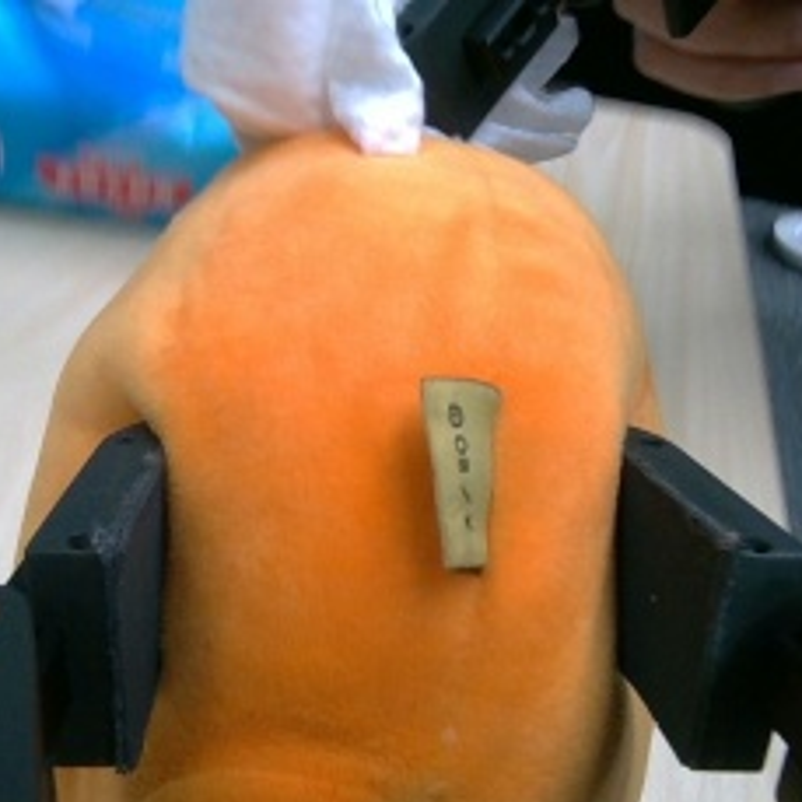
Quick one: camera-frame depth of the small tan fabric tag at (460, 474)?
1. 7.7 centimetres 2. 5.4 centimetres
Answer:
1
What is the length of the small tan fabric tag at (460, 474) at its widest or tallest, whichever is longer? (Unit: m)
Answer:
0.019 metres.
